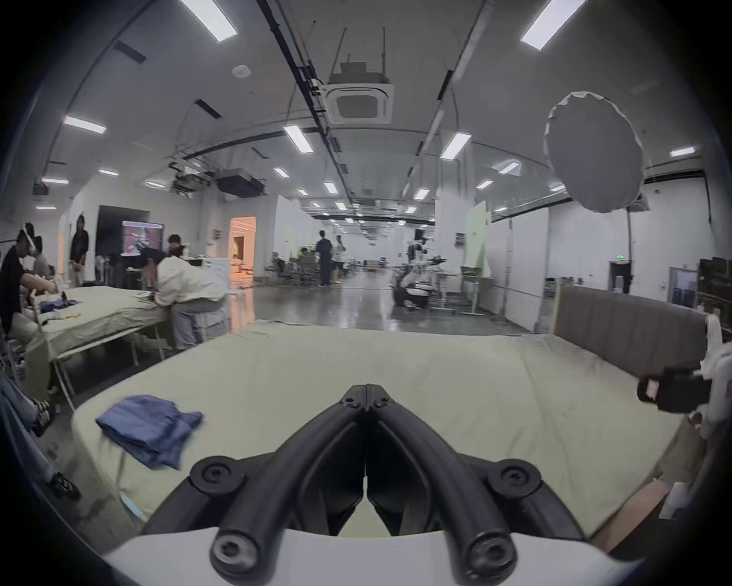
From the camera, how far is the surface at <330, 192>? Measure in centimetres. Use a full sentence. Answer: Looking through the camera, the surface at <330, 192> is about 801.6 cm away.
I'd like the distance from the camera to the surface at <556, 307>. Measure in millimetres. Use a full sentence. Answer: The distance between the lens and the surface at <556, 307> is 1097 mm.
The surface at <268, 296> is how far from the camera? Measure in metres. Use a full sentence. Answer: In camera coordinates, the surface at <268, 296> has a depth of 4.792 m.
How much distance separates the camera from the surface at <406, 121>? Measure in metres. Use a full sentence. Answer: The surface at <406, 121> has a depth from the camera of 5.080 m.
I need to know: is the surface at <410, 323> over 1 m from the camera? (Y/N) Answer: Y
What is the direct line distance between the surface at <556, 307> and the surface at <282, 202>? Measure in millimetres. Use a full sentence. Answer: The surface at <556, 307> and the surface at <282, 202> sit about 7945 mm from each other.
